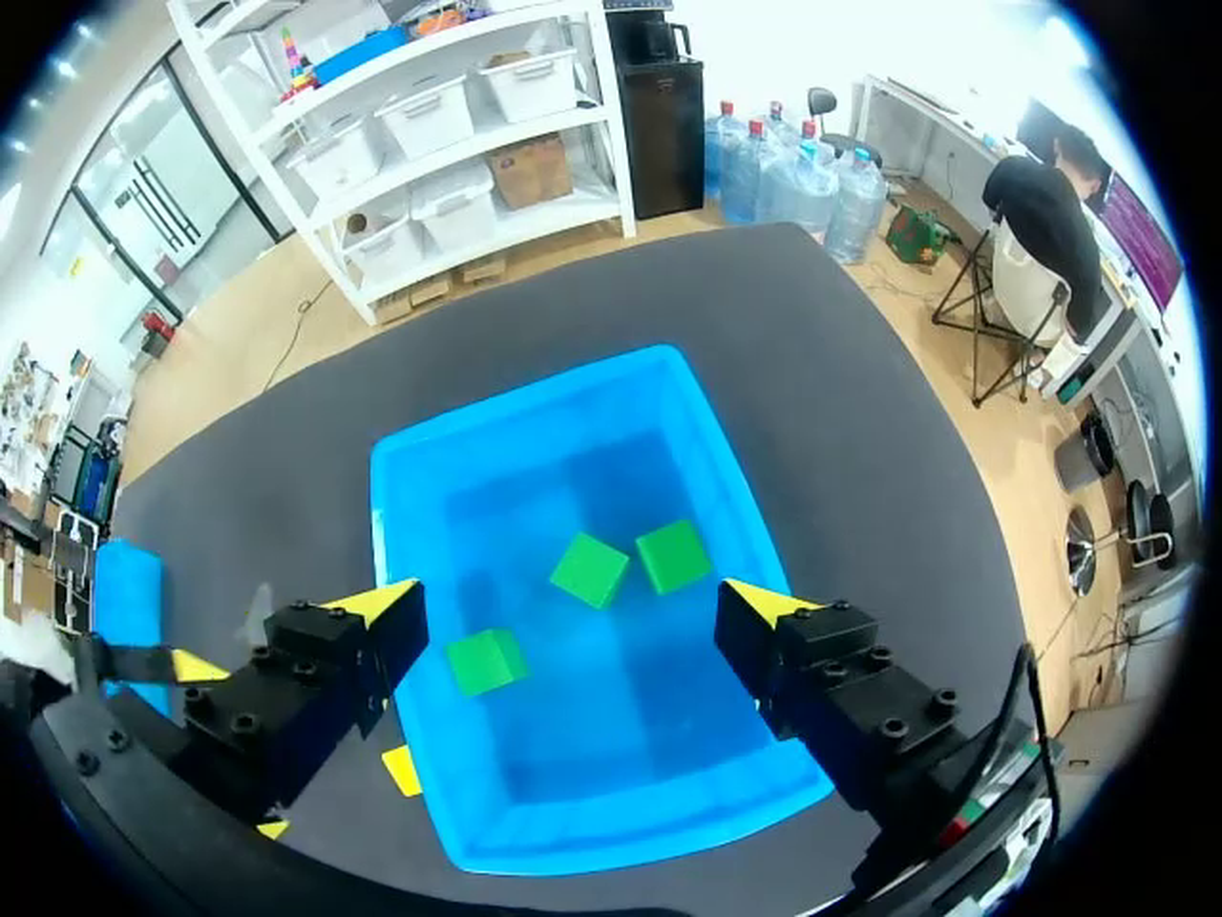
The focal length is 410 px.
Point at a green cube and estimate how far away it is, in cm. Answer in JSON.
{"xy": [592, 568], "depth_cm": 19.0}
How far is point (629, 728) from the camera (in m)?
0.176
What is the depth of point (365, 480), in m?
0.275
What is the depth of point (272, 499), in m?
0.285
